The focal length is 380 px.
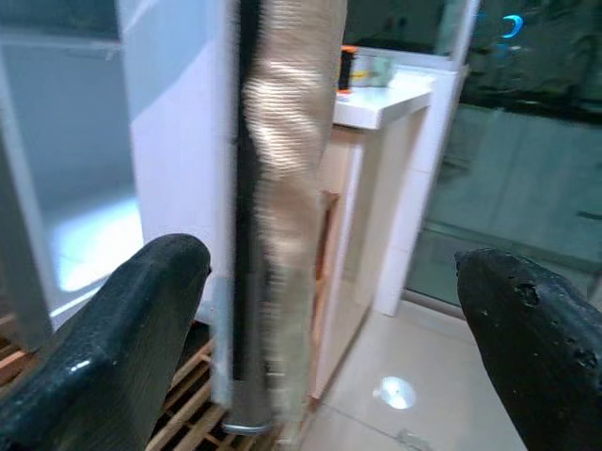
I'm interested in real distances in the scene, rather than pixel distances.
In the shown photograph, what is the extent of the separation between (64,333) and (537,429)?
84 millimetres

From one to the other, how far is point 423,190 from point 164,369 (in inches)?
43.80

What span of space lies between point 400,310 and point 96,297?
1351mm

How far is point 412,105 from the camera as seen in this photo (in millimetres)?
832

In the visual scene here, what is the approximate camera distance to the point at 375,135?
2.310 feet

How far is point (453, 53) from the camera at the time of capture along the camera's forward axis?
0.933m

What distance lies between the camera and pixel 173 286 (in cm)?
7.7

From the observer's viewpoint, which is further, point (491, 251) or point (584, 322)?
point (491, 251)

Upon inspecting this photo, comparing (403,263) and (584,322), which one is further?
(403,263)

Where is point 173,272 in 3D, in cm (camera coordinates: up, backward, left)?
(-1.1, -7.7, 2.6)

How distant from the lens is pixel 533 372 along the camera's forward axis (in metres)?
0.069

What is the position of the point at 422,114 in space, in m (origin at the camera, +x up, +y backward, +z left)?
(0.289, -1.010, -0.333)

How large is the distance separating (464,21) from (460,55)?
0.252ft

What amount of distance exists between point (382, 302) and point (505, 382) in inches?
49.95

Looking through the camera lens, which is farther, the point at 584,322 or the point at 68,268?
the point at 68,268

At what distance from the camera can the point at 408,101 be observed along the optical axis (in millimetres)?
794

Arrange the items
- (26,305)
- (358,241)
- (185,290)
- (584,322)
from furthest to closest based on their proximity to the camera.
(358,241) > (26,305) > (185,290) > (584,322)

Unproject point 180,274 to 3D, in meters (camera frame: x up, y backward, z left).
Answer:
(-0.011, -0.081, 0.026)

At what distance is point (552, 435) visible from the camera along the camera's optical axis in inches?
2.57

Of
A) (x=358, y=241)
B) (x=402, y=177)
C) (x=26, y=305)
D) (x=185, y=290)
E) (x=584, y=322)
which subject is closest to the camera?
(x=584, y=322)

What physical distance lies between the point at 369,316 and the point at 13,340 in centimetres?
111.1

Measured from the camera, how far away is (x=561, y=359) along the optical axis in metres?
0.063

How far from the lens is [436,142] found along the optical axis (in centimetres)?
104.2
